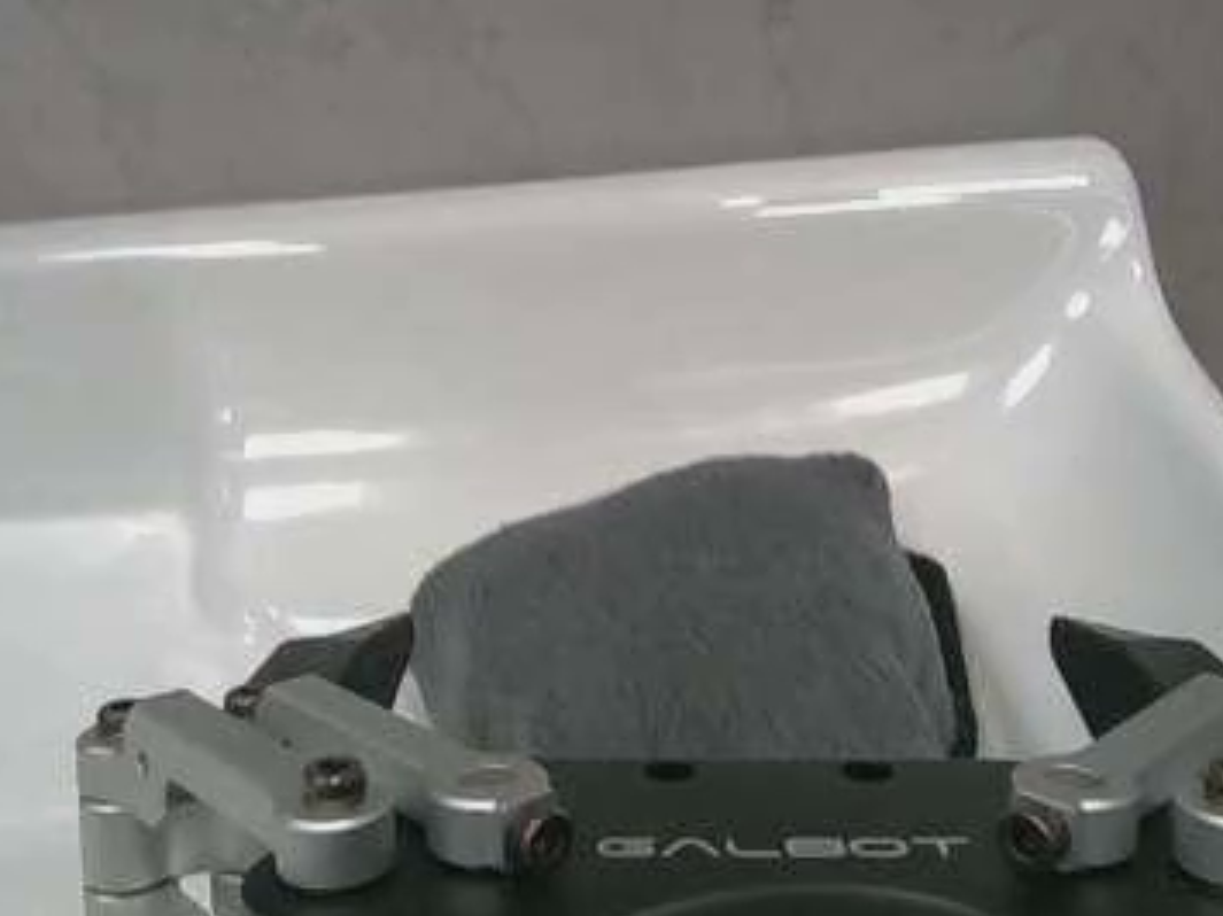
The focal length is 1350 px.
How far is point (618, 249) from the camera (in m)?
0.311
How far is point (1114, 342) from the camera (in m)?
0.287
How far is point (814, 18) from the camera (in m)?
0.313
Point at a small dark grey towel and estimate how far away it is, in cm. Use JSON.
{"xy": [728, 607], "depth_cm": 21.8}
